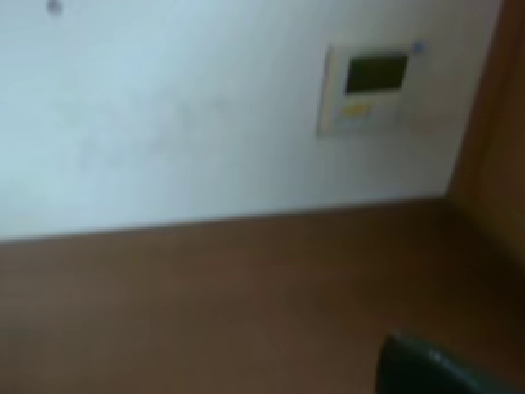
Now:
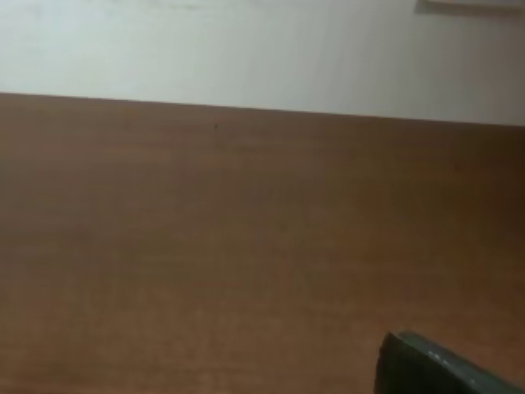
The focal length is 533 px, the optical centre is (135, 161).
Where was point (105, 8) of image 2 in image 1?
[77, 171]
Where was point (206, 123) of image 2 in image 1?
[169, 243]
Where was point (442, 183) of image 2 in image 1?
[347, 276]
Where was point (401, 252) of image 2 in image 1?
[311, 355]
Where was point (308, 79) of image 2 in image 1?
[243, 193]
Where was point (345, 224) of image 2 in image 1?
[273, 335]
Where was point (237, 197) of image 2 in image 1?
[195, 321]
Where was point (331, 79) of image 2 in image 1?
[260, 190]
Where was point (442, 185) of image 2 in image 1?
[347, 278]
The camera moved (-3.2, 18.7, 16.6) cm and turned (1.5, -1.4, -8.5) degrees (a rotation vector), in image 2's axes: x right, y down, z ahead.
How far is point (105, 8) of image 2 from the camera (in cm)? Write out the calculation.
Match in image 1: (77, 171)
Lens distortion: small
With the camera's turn undone = (77, 171) rotated by (-1.5, 1.4, 8.5) degrees = (88, 177)
Shift in y = 177 - 8 = 169 px
Pixels from centre = 177 - 161 = 16 px
Depth = (focal length × move down - pixels from centre × move ahead) / shift = (533 × 18.7 - 16 × 16.6) / 169 = (9967.1 - 265.6) / 169 = 9701.5 / 169 = 57.4 cm
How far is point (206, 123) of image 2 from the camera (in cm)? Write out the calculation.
Match in image 1: (169, 243)
Lens distortion: small
With the camera's turn undone = (169, 243) rotated by (-1.5, 1.4, 8.5) degrees = (169, 263)
Shift in y = 263 - 123 = 140 px
Pixels from centre = 263 - 161 = 102 px
Depth = (focal length × move down - pixels from centre × move ahead) / shift = (533 × 18.7 - 102 × 16.6) / 140 = (9967.1 - 1693.2) / 140 = 8273.9 / 140 = 59.1 cm
